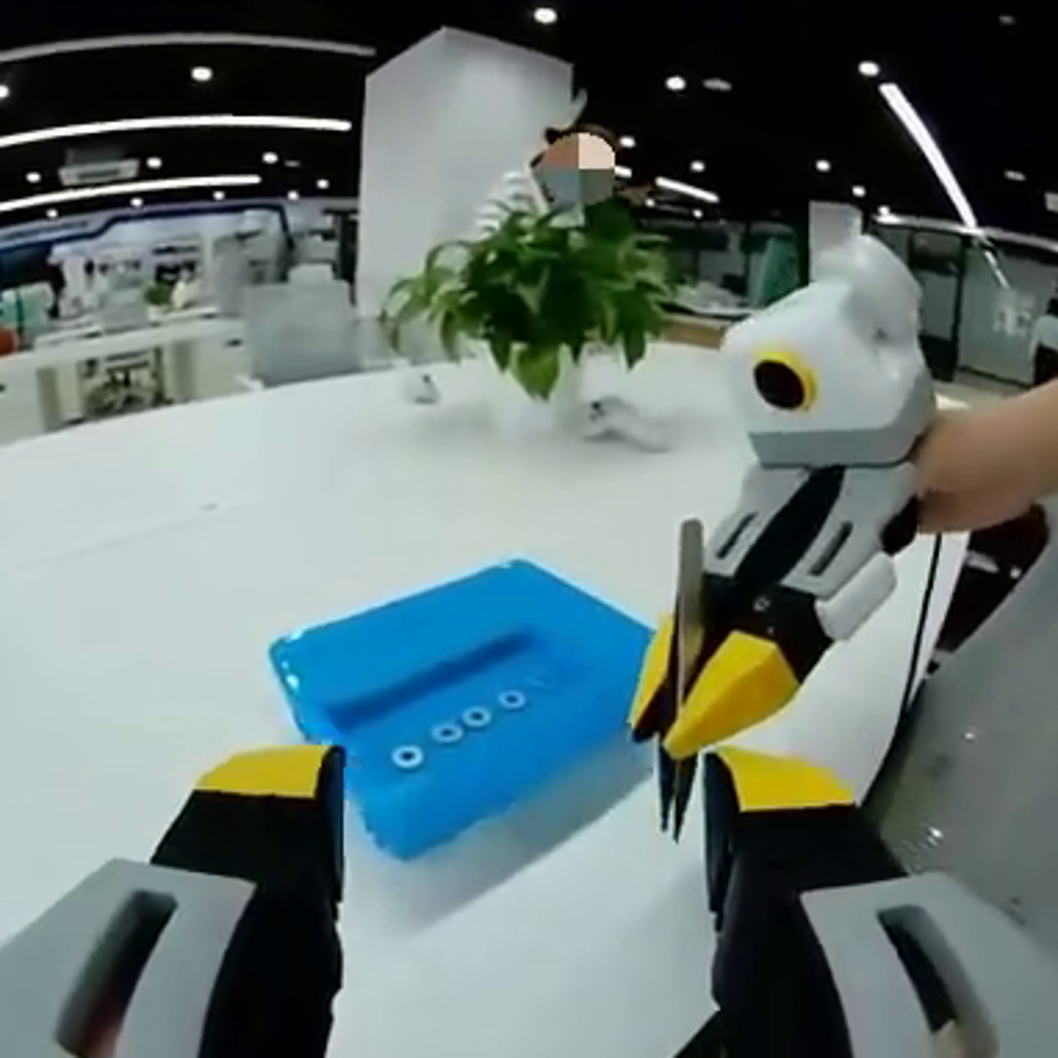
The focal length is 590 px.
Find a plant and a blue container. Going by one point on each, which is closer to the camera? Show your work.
Plant: at (549, 286), depth ≈ 69.3 cm
Blue container: at (463, 691), depth ≈ 31.2 cm
Compare the depths: 31.2 < 69.3
Closer to the camera: blue container
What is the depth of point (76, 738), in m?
0.229
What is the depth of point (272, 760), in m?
0.089
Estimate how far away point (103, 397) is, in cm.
362.2
